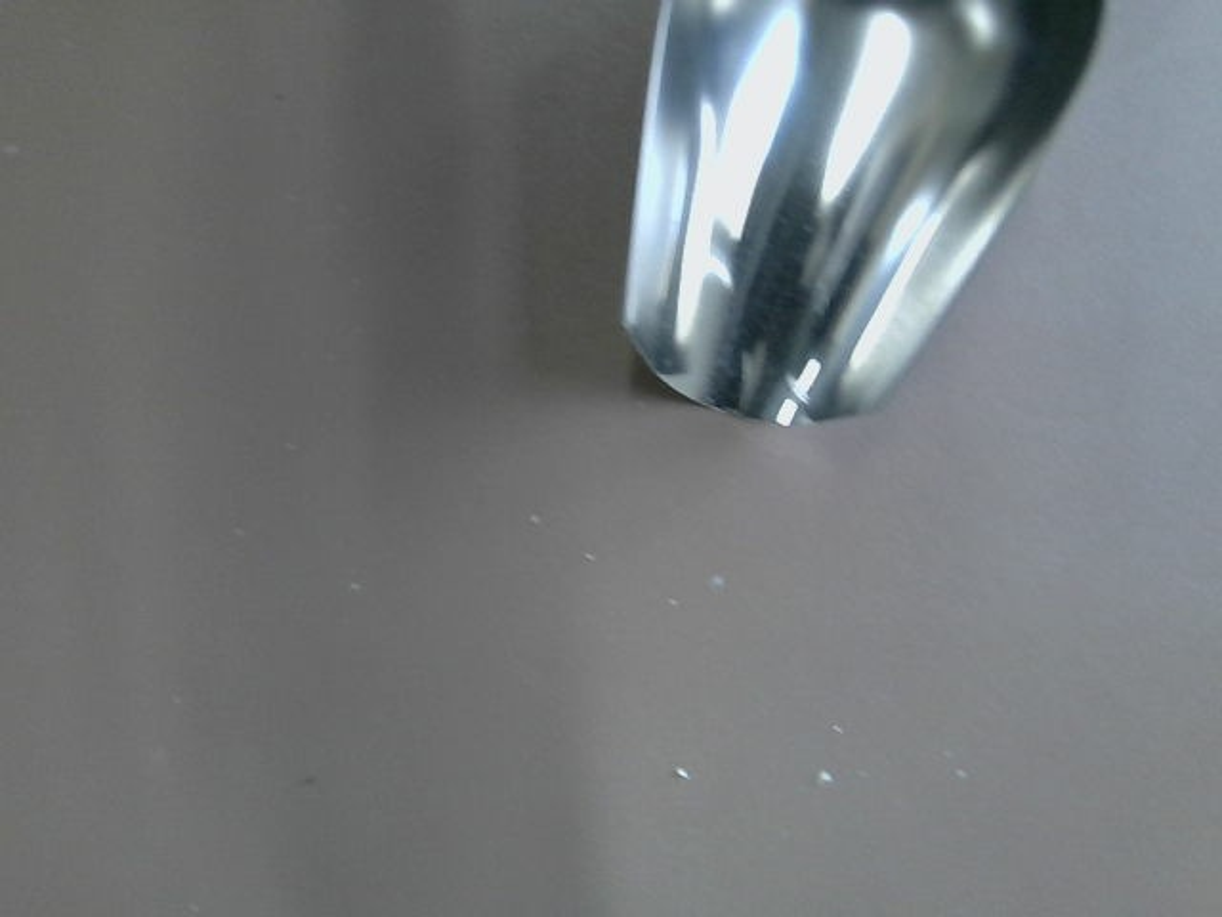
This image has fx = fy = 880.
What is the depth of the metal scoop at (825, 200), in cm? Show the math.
Real span ~ 8.8 cm
Edges: (638, 180), (1000, 219)
Apparent span = sqrt((1000 - 638)**2 + (219 - 180)**2) = 364 px
Depth = focal length * real span / apparent span = 880 * 8.8 / 364 = 21.3 cm
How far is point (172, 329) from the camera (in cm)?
25.0
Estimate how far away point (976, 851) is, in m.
0.250
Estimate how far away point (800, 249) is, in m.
0.222
